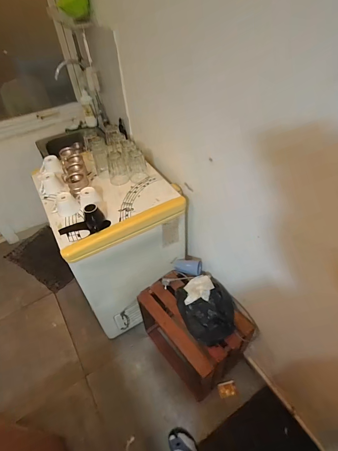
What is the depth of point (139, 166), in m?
1.112
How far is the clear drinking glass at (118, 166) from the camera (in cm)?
116.0
